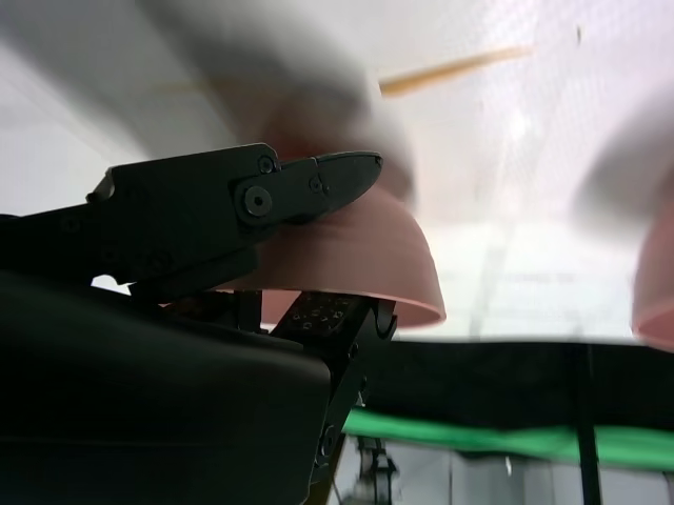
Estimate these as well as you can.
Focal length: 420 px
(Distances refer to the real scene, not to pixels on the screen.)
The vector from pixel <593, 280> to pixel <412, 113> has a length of 21.7 centimeters.
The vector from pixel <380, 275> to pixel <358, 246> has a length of 1.0 centimeters.
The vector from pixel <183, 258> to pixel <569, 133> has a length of 14.7 centimeters.
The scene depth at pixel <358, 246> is 12.0 centimeters.
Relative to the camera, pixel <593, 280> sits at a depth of 29.0 centimeters.
